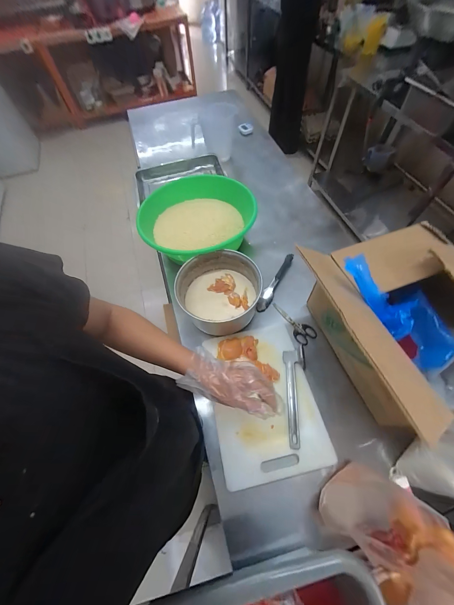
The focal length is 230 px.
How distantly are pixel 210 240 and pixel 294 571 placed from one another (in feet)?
2.54

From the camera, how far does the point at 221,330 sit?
676mm

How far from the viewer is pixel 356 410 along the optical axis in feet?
2.00

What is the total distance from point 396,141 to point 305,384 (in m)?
2.50

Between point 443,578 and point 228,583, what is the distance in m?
0.26

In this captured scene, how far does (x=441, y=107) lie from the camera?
1160 millimetres

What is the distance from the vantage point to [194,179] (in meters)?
0.80

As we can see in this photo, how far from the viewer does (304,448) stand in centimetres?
52.7

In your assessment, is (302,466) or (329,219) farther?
(329,219)

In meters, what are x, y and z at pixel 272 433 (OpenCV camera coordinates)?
(0.105, 0.302, 0.538)

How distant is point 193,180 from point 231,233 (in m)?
0.22

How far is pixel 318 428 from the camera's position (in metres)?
0.54

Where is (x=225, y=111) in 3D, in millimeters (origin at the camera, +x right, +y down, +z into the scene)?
(-8, -798, 977)

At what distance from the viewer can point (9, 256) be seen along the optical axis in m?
0.28

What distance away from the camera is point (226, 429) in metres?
0.56

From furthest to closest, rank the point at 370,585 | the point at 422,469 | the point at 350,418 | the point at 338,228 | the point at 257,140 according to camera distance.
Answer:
1. the point at 257,140
2. the point at 338,228
3. the point at 350,418
4. the point at 422,469
5. the point at 370,585

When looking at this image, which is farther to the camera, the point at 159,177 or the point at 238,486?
the point at 159,177

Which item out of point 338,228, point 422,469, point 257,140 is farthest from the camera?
point 257,140

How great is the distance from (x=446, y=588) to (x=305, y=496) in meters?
0.29

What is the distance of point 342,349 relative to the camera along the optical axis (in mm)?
579

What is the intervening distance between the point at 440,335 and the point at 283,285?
41.1 cm

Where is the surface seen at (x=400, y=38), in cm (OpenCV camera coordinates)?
(130.6, -199.2, 176.7)
